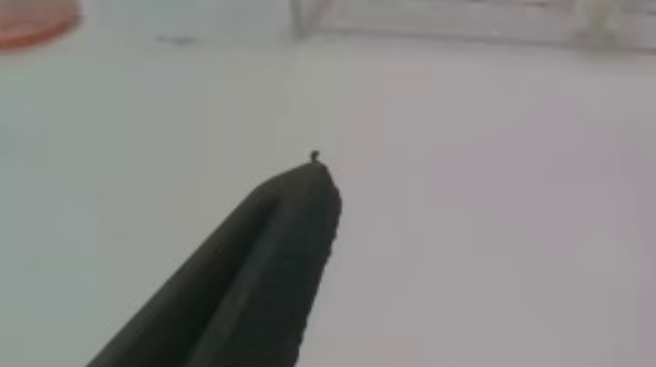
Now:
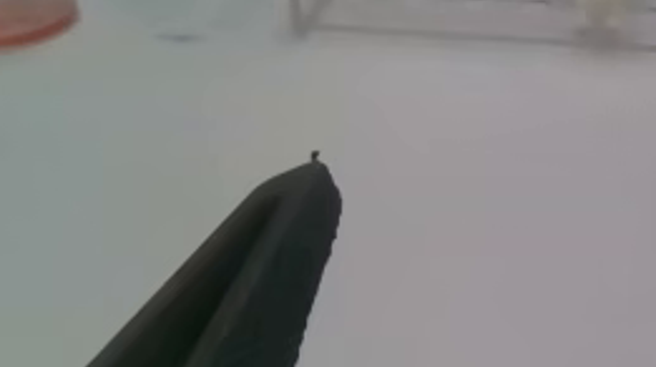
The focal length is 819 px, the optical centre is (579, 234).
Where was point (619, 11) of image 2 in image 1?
[617, 14]
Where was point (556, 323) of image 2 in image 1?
[556, 322]
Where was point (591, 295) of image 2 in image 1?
[591, 295]
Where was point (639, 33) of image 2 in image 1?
[637, 36]
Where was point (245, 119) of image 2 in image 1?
[245, 121]
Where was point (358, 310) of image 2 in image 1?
[359, 310]
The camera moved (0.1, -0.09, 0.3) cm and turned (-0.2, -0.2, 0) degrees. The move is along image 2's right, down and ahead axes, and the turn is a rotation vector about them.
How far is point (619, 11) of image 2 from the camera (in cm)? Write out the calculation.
In image 1: (617, 14)
Lens distortion: small
With the camera's turn undone = (617, 14) rotated by (0.2, 0.2, 0) degrees = (620, 11)
Parallax in x = 620 − 619 = 1 px, too small to triangulate
Depth by eye ≈ 46.4 cm
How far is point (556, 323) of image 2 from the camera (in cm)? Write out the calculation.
In image 1: (556, 322)
Lens distortion: small
With the camera's turn undone = (556, 322) rotated by (0.2, 0.2, 0) degrees = (559, 319)
Parallax in y = 319 − 323 = -4 px, too small to triangulate
Depth by eye ≈ 30.7 cm
